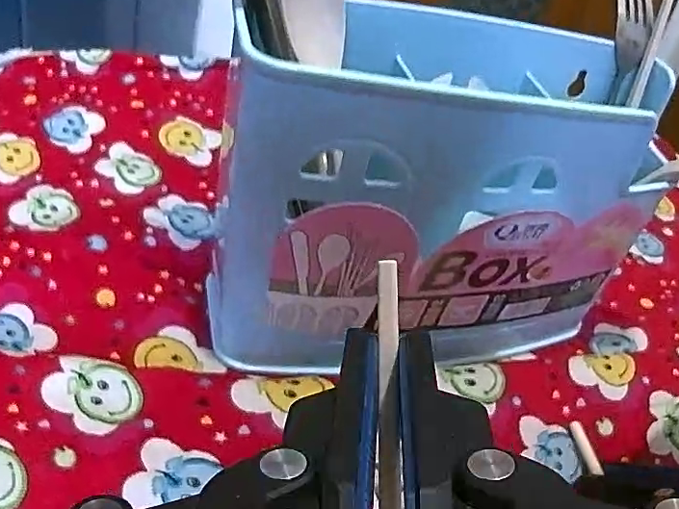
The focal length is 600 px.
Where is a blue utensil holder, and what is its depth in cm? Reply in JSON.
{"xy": [504, 199], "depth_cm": 20.1}
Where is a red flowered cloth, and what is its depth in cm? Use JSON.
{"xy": [17, 360], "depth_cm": 18.9}
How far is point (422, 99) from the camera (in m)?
0.167
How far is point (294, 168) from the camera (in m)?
0.176
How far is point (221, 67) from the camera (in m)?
0.398
